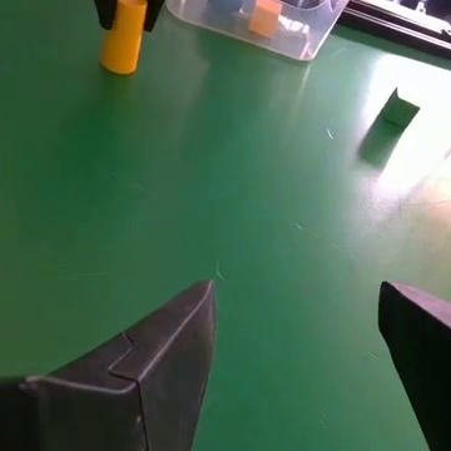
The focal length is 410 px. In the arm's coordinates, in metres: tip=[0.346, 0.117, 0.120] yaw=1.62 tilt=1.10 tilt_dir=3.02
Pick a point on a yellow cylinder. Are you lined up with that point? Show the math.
Yellow cylinder: pixel (123, 39)
Going straight down, the gripper lands at: (205, 428)
Error right in the picture ~ -0.105 m
Error up in the picture ~ 0.278 m
Picture right, in the arm's axes = (cos(yaw), sin(yaw)) = (cos(1.62), sin(1.62)) = (-0.049, 0.999)
Picture up, in the arm's axes = (-sin(yaw), cos(yaw)) = (-0.999, -0.049)
Move = error right * picture right + error up * picture up = -0.105 * (-0.049, 0.999) + 0.278 * (-0.999, -0.049) = (-0.273, -0.119) m
Target = tip + move = (0.346, 0.117) + (-0.273, -0.119) = (0.073, -0.002) m
Distance to move = sqrt((-0.273)**2 + (-0.119)**2) = 0.298 m
Lined up (within 0.02 m)? 0.298 >= 0.02, so no
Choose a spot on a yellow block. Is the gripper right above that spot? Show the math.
Yellow block: pixel (259, 23)
Going straight down, the gripper lands at: (205, 428)
Error right in the picture ~ 0.013 m
Error up in the picture ~ 0.418 m
Picture right, in the arm's axes = (cos(yaw), sin(yaw)) = (cos(1.62), sin(1.62)) = (-0.049, 0.999)
Picture up, in the arm's axes = (-sin(yaw), cos(yaw)) = (-0.999, -0.049)
Move = error right * picture right + error up * picture up = 0.013 * (-0.049, 0.999) + 0.418 * (-0.999, -0.049) = (-0.418, -0.007) m
Target = tip + move = (0.346, 0.117) + (-0.418, -0.007) = (-0.072, 0.110) m
Distance to move = sqrt((-0.418)**2 + (-0.007)**2) = 0.418 m
Lined up (within 0.02 m)? 0.418 >= 0.02, so no
